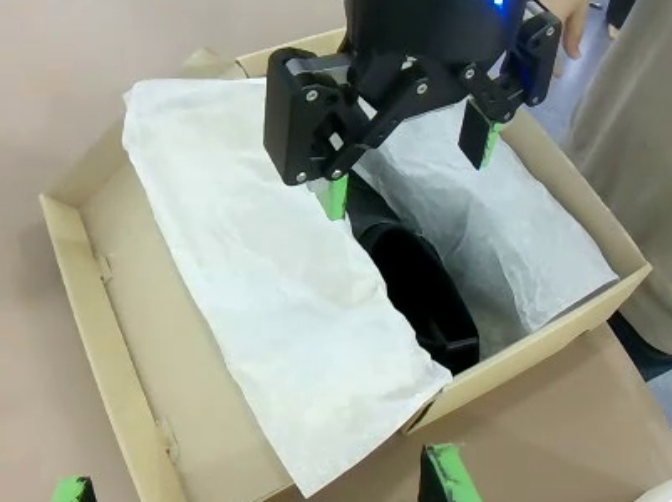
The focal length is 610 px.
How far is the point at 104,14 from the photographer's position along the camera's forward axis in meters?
0.714

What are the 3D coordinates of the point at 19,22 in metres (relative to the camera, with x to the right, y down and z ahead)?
(-0.429, -0.326, 0.730)

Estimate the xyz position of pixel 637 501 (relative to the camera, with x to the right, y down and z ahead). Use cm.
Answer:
(23.2, 18.2, 39.6)

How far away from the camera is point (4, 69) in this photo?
2.228 feet

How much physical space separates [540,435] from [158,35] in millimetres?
594

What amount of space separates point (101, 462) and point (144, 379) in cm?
7.7

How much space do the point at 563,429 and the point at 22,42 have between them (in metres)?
0.766

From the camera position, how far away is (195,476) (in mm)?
427

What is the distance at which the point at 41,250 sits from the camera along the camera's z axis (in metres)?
0.537

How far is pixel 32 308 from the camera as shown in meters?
0.507

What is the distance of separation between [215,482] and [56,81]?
508 millimetres

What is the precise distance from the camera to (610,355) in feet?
1.517

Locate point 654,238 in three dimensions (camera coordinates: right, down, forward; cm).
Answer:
(29.1, -1.4, 50.8)

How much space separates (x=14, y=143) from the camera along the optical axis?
0.610 m

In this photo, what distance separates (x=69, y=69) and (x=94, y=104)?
8.3cm

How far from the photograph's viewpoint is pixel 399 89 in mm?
217

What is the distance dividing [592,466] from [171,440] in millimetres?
325

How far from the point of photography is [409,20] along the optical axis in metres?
0.194
